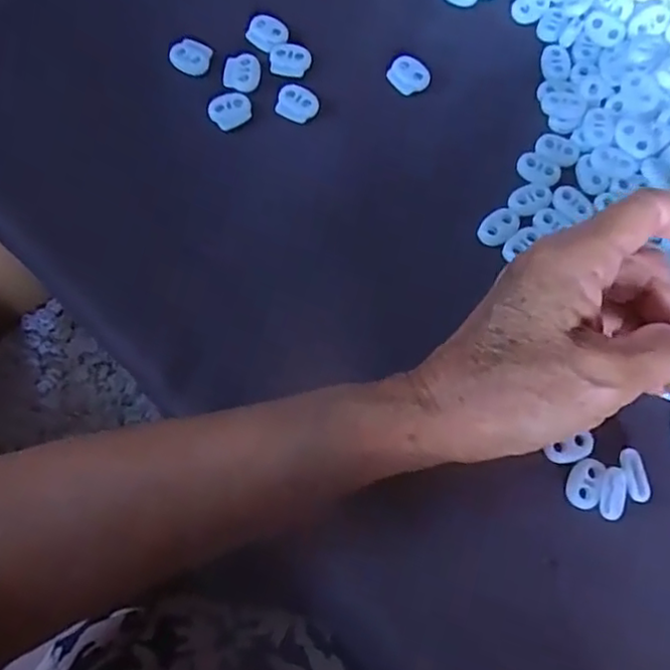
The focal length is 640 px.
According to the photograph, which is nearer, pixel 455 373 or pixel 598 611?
pixel 455 373

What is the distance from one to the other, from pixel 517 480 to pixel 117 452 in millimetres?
173

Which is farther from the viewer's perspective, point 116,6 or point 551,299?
point 116,6

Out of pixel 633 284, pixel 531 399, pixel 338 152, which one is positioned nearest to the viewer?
pixel 531 399

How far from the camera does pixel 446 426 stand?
22.4 centimetres

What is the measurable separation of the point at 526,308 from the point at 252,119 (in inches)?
7.57

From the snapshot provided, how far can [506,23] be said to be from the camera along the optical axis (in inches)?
14.06

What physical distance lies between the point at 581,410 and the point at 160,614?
8.97 inches

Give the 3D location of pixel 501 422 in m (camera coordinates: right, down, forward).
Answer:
(0.057, 0.030, 0.219)

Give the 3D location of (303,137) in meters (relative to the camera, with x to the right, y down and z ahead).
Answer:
(-0.017, -0.105, 0.337)

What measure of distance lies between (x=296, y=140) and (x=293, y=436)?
0.567 ft

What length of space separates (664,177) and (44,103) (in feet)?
1.050

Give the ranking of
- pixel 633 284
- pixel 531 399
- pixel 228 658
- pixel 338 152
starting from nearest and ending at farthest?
pixel 531 399, pixel 633 284, pixel 228 658, pixel 338 152

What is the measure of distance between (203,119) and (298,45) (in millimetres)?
68

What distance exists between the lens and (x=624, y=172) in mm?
322

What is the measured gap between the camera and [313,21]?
0.358 meters

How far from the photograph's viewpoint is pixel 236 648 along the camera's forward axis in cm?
30.5

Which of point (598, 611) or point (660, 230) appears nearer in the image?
point (660, 230)

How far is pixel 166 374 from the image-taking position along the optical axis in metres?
0.300

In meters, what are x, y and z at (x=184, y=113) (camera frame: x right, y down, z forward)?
(-0.080, -0.119, 0.340)

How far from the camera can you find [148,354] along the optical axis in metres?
0.303

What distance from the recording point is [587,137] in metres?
0.330

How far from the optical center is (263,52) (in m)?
0.351
